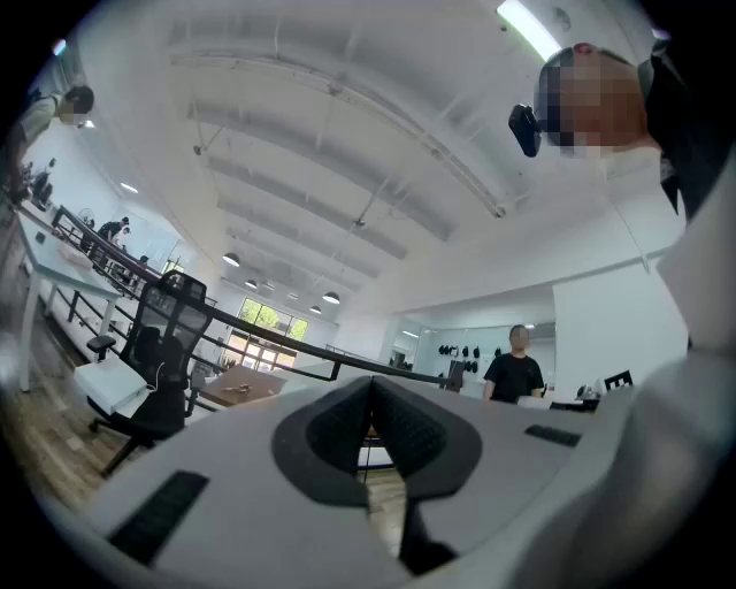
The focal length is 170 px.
Farther one, point (285, 342) or point (283, 316)? Use a full sentence.
Between point (283, 316) and point (285, 342), the one that lies farther from the camera is point (283, 316).
Figure out whether point (384, 291) or point (361, 155) is nearer the camera. Use a full sentence.
In this photo, of point (361, 155) and point (384, 291), the one closer to the camera is point (361, 155).
How far into the scene is point (380, 151), counting from the camera? Use a full sentence.
Point (380, 151) sits 216 cm from the camera.
